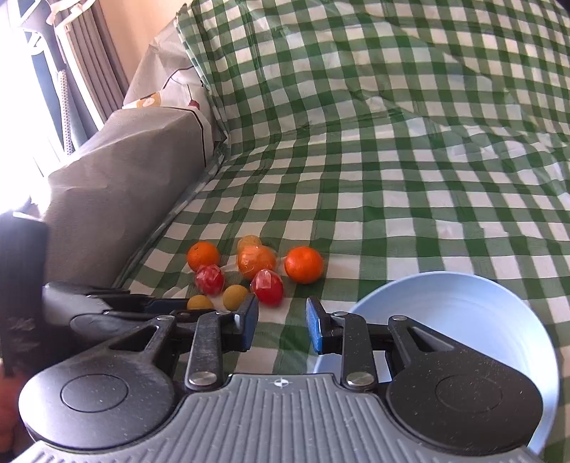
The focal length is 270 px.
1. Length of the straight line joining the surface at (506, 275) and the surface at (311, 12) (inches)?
21.6 inches.
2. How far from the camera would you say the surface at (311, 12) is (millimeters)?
385 millimeters.
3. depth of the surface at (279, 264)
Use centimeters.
28.8 centimeters.
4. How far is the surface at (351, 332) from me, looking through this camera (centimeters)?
8.2 centimeters.
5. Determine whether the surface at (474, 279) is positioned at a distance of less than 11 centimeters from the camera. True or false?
False.
